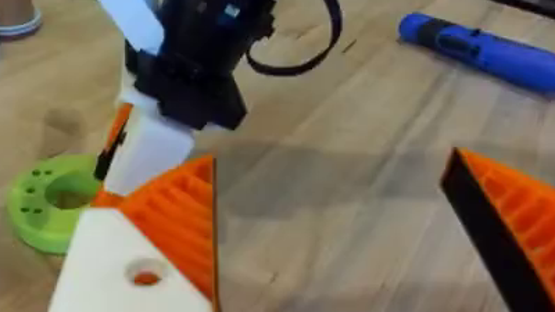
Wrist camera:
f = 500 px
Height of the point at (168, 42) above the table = 0.153 metres
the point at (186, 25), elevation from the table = 0.163 metres
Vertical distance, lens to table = 0.284 metres
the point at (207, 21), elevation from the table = 0.167 metres
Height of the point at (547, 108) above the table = 0.000 metres
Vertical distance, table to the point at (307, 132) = 0.000 metres
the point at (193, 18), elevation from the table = 0.167 metres
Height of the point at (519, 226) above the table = 0.210 metres
